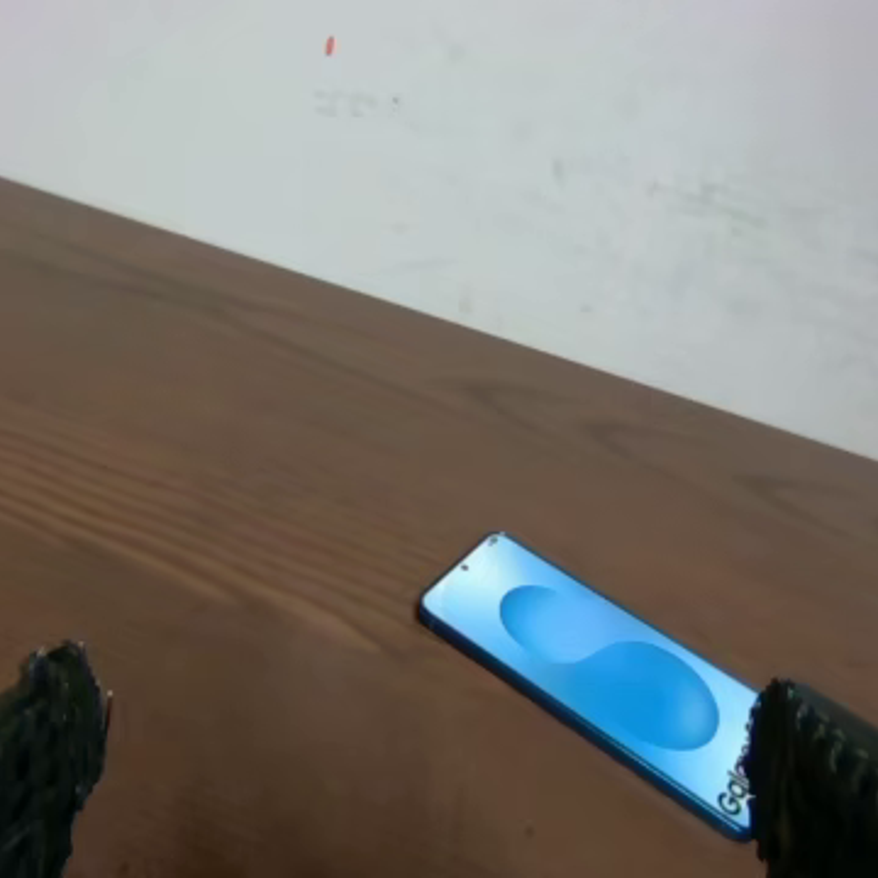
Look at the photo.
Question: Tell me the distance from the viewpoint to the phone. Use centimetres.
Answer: 33.1 centimetres

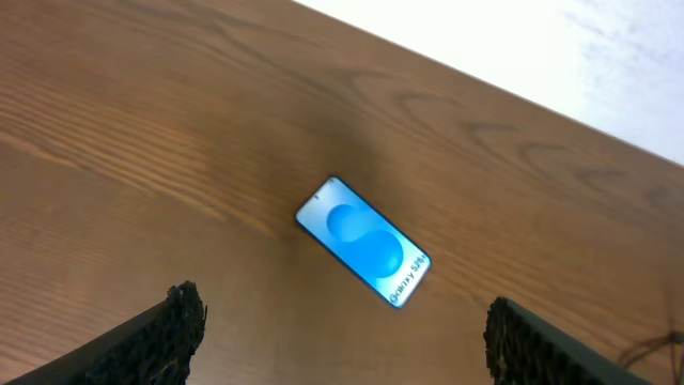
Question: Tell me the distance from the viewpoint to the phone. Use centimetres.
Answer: 40.1 centimetres

